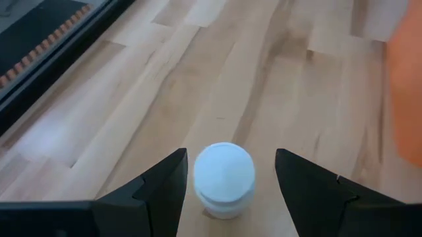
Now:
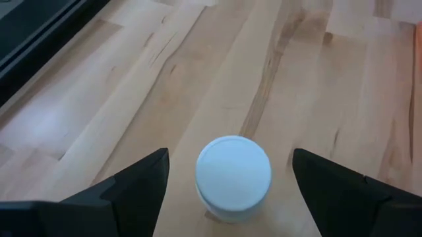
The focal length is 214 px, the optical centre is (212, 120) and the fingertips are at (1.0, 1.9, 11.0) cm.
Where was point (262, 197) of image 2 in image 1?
[247, 192]
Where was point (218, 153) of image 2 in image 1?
[212, 156]
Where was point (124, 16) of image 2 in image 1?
[127, 37]
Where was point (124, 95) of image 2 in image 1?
[129, 107]
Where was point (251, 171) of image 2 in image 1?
[238, 171]
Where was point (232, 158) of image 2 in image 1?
[223, 161]
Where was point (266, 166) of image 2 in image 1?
[250, 168]
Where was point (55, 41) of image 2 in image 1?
[63, 62]
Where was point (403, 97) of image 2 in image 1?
[373, 107]
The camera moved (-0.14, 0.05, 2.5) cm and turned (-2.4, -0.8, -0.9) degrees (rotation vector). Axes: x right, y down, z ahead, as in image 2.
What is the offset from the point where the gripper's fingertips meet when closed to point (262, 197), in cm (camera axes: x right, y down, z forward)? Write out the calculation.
In image 1: (247, 192)
Lens distortion: small
Corrected for the turn = (247, 192) rotated by (2.4, 0.8, 0.9) degrees = (249, 183)
Shift in y = 183 - 197 = -14 px
Pixels from centre = 183 - 120 = 63 px
Depth = (focal length · move down - pixels from centre · move ahead) / shift = (214 · 0.05 - 63 · 2.5) / (-14) = (10.7 - 157.5) / (-14) = -146.8 / (-14) = 10.5 cm
Right of the camera = (x - centre x) · depth / focal length = (262 - 212) · 10.5 / 214 = 2.5 cm
Down from the camera = (y - centre y) · depth / focal length = (197 - 120) · 10.5 / 214 = 3.8 cm
Offset = (right, down, depth) - fingertips = (2.5, 3.8, 10.5) - (1.0, 1.9, 11.0) = (1.5, 1.9, -0.5) cm
Would the fingertips close on that exact spot? maybe
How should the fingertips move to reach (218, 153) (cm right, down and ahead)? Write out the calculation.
In image 1: (212, 156)
Lens distortion: small
Corrected for the turn = (212, 156) rotated by (2.4, 0.8, 0.9) degrees = (214, 147)
Shift in y = 147 - 153 = -6 px, too small to triangulate
Depth ≈ 10.6 cm
Right of the camera = (x - centre x) · depth / focal length = (218 - 212) · 10.6 / 214 = 0.3 cm
Down from the camera = (y - centre y) · depth / focal length = (153 - 120) · 10.6 / 214 = 1.6 cm
Offset = (right, down, depth) - fingertips = (0.3, 1.6, 10.6) - (1.0, 1.9, 11.0) = (-0.7, -0.3, -0.4) cm
Would the fingertips close on that exact spot? yes
